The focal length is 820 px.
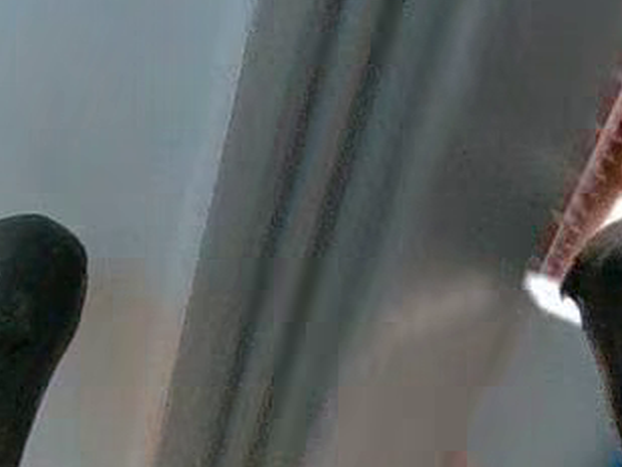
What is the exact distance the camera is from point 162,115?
0.102 metres

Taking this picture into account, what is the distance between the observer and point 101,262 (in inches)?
4.23

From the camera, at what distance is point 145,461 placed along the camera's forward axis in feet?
0.431

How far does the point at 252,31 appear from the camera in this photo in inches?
3.70

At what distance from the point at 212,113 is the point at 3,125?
0.099ft

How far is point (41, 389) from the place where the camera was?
0.286 feet

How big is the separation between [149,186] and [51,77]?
0.019m

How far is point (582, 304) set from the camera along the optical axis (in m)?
0.101

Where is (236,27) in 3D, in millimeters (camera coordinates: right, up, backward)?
(-9, 25, -98)

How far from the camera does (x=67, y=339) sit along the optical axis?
0.093 metres

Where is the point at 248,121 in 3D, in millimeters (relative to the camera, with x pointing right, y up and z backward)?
(-8, 14, -99)

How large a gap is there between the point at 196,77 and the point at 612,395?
0.203ft

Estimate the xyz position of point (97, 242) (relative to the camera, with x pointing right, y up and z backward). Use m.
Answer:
(-0.028, -0.001, -0.107)

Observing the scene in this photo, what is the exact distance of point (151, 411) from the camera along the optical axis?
124mm

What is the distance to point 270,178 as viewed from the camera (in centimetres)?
10.2

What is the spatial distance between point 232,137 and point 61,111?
0.92 inches
